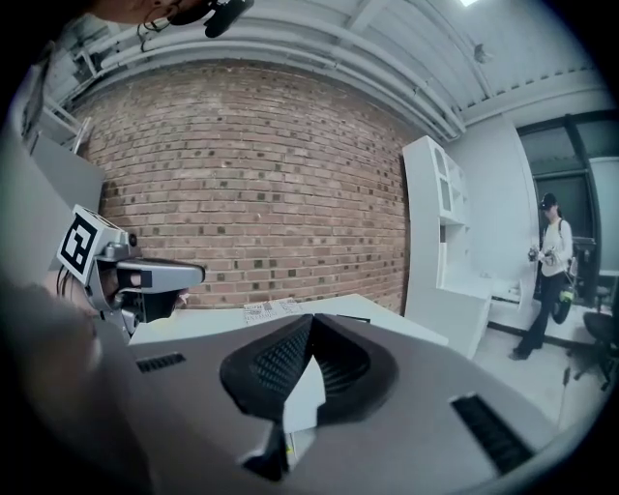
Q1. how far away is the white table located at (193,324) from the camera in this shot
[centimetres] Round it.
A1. Approx. 46 cm.

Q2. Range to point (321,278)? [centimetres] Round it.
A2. Approx. 86 cm.

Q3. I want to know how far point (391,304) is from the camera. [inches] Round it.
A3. Approx. 44 in.

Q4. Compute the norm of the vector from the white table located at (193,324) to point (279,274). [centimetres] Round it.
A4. Approx. 47 cm.

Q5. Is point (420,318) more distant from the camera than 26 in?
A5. Yes.

